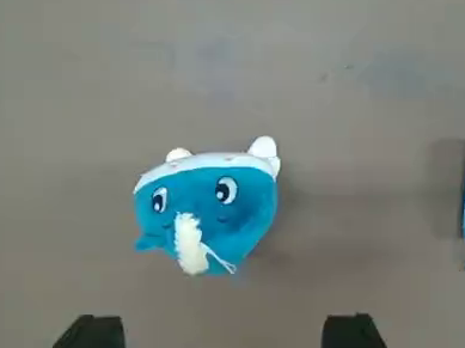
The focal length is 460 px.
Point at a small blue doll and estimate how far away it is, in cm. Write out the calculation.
Location: (246, 211)
Opposite edges: (135, 211), (277, 203)
Size in pixels = sqrt((277 - 135)^2 + (211 - 203)^2) = 142 px
Physical size ≈ 13.3 cm
Depth = focal length * physical size / size in pixels = 460 * 13.3 / 142 = 43.1 cm
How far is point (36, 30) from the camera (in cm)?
55.4
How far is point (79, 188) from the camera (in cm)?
58.5
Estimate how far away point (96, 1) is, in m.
0.548
